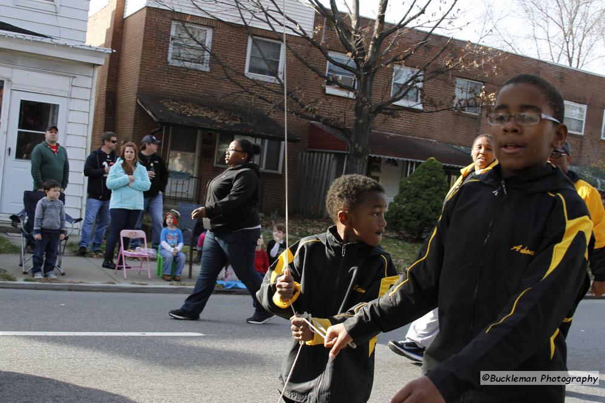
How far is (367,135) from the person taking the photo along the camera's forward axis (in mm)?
16703

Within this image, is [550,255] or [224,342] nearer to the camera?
[550,255]

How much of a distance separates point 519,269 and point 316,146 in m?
19.8

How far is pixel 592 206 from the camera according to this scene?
5242 mm

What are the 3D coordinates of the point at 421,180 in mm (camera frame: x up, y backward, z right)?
(581, -18688, 3280)

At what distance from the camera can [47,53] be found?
13.9 meters

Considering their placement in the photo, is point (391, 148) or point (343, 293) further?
point (391, 148)

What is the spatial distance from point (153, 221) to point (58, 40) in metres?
5.13

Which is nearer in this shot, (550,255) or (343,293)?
(550,255)

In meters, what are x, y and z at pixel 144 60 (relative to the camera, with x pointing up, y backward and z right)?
(4.04, -19.44, -4.50)

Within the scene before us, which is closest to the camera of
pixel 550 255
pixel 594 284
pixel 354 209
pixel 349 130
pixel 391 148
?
pixel 550 255

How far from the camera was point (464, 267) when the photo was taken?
2297 millimetres

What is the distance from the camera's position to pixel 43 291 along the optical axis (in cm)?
915

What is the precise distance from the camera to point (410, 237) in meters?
18.9

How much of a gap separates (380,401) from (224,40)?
16.5 meters

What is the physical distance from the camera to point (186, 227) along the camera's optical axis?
14.6m

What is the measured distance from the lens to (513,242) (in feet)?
7.25

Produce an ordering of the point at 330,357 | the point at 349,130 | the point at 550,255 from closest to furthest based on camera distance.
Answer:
the point at 550,255
the point at 330,357
the point at 349,130

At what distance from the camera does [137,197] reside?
11.1 m

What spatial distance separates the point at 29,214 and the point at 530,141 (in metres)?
9.92

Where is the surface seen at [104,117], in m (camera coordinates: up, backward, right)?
(2.63, -21.27, -6.19)

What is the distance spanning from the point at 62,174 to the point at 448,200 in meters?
10.2

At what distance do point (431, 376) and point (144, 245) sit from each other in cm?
1049
